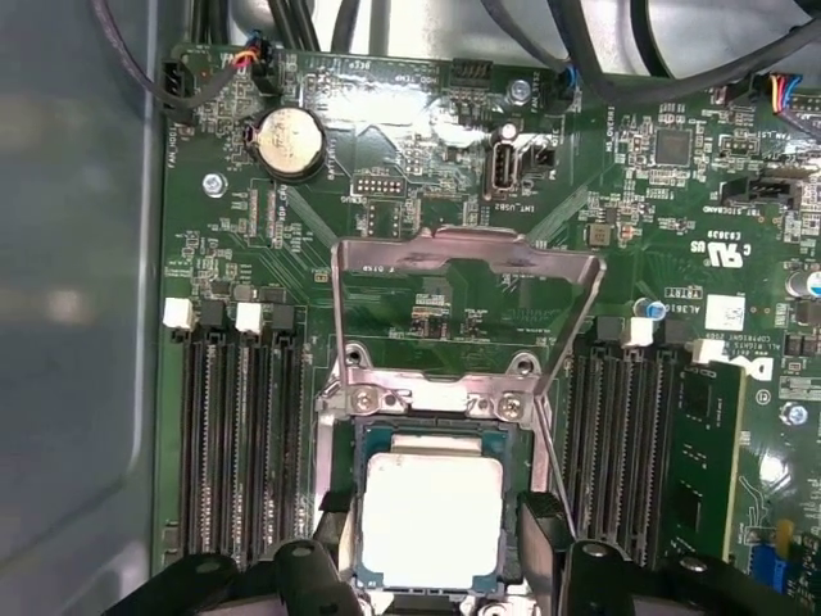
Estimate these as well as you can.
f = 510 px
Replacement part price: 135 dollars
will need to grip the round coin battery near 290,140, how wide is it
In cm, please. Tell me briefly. Side to side, the width of the round coin battery near 290,140 is about 2.4 centimetres.
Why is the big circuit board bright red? The big circuit board is actually green, not red.
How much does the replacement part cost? The replacement part costs 135 dollars.
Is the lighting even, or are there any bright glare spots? Some bright glare spots
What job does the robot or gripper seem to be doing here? It seems to be placing a processor into its socket or taking it out.
